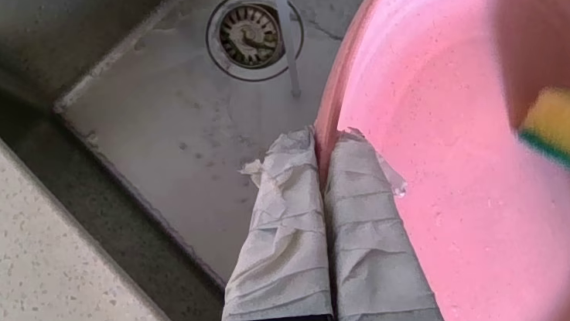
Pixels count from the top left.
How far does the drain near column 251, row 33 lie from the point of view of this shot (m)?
0.662 m.
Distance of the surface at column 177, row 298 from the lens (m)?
0.418 m.
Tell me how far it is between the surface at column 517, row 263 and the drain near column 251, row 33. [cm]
52.1 cm.
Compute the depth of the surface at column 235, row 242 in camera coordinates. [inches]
23.2 in.
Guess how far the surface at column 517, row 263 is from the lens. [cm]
20.6 cm.
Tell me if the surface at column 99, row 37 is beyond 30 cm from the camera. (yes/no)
Yes.
